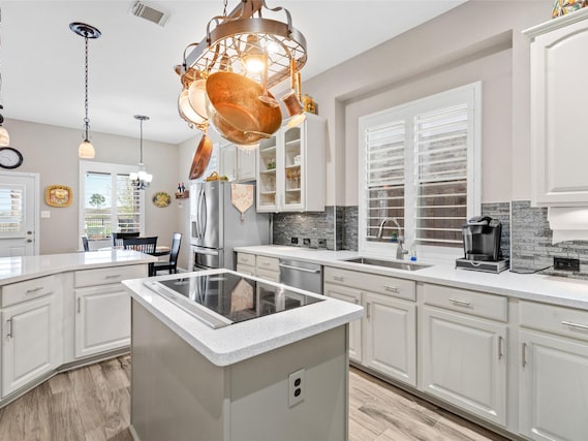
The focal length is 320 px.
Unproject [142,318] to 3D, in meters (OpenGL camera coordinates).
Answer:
(-0.80, -0.52, -1.69)

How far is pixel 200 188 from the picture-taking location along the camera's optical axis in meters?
4.11

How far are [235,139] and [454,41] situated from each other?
2261 millimetres

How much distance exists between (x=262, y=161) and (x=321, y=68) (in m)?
1.28

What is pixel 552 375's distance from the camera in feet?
5.34

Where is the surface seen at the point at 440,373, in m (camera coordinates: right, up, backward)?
(0.94, -0.98, -2.07)

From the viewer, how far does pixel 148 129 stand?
19.1 ft

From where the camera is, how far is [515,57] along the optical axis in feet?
7.23

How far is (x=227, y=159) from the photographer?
4655 mm

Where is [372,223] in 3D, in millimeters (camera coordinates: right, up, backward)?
(807, -31, -3317)

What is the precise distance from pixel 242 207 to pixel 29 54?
8.47ft

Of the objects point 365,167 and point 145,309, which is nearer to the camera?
point 145,309

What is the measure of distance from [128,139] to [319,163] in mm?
4559

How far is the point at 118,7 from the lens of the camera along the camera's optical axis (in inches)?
98.4

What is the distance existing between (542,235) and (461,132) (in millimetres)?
985

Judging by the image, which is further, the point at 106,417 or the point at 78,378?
the point at 78,378

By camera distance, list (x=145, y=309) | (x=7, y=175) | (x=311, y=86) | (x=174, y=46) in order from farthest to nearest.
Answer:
(x=7, y=175) → (x=311, y=86) → (x=174, y=46) → (x=145, y=309)

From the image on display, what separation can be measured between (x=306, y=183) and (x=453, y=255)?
5.18ft

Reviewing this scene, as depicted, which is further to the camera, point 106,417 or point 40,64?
point 40,64

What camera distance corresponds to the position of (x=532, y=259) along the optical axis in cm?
212

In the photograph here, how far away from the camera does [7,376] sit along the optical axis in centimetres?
207

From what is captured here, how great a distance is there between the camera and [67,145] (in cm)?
558

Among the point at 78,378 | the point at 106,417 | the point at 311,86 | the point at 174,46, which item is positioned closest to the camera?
the point at 106,417
